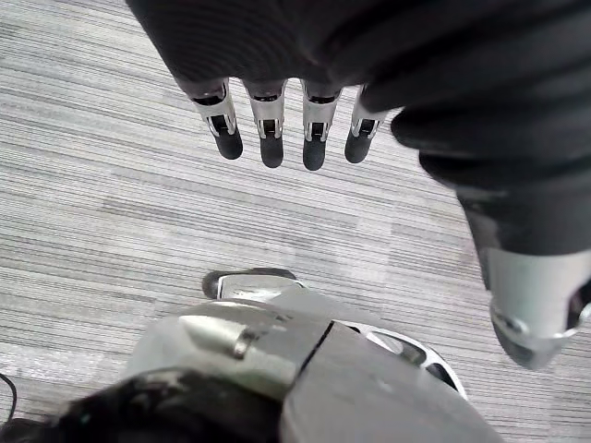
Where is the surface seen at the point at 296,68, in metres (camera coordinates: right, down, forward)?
(-0.002, -0.044, 0.078)

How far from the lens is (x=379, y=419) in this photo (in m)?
0.118

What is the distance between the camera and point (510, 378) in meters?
0.665

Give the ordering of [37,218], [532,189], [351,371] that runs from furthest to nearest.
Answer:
[37,218], [351,371], [532,189]

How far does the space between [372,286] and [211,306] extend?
0.475m

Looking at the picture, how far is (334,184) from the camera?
620mm

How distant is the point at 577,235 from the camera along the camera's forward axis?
65mm

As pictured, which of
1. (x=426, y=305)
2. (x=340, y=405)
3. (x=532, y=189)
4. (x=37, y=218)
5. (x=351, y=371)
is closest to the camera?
(x=532, y=189)

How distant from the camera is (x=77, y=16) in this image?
565 millimetres

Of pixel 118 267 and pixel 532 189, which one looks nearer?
pixel 532 189

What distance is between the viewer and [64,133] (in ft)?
1.772

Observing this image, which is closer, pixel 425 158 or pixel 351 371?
pixel 425 158

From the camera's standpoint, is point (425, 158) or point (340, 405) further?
point (340, 405)

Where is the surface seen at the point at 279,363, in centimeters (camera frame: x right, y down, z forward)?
(-1.2, 6.2, 13.0)

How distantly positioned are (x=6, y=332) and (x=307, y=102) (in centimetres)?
68.5

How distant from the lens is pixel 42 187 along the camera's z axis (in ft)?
1.715

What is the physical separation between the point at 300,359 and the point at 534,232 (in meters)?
0.107

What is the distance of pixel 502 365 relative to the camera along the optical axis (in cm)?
66.5

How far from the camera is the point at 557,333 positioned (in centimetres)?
8.6

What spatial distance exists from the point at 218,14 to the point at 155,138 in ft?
1.935

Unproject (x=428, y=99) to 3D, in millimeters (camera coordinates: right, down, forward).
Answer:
(26, -28, 60)

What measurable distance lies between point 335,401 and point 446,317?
0.621m

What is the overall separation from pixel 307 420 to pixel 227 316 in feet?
0.281
